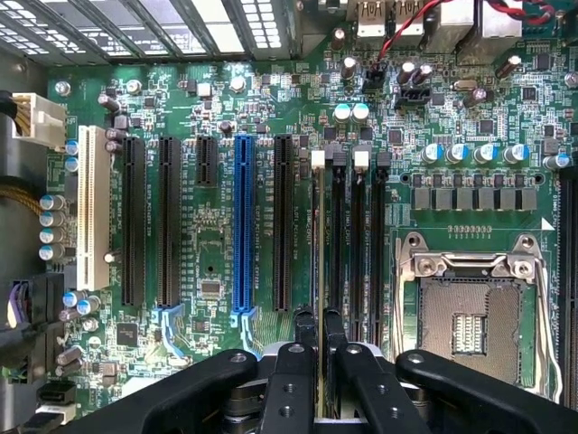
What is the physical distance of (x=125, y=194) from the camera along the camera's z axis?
18.5cm

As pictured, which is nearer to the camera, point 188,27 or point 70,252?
point 188,27

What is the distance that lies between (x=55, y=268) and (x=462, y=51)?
246 millimetres

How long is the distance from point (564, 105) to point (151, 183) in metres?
0.22

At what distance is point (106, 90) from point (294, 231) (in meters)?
0.13

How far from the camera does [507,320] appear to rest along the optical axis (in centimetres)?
17.8

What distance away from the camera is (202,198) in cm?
19.3

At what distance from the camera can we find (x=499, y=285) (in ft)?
0.58

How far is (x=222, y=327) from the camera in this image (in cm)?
19.2

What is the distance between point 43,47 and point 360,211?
182 mm

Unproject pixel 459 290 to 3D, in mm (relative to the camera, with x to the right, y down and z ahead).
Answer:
(87, 35, 180)

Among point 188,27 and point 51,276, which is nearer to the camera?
point 188,27

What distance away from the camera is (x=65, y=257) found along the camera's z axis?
0.20 m

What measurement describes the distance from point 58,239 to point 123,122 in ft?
0.24

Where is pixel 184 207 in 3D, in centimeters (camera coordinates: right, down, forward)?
(-5.7, -0.7, 19.4)

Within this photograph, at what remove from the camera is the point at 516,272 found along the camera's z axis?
173 millimetres

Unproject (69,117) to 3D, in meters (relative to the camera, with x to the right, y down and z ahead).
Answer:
(-0.124, -0.058, 0.199)

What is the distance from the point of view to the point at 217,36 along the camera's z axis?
170 mm

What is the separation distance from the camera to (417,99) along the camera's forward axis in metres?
0.18

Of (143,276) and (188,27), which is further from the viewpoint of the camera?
(143,276)

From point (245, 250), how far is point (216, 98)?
0.276 feet
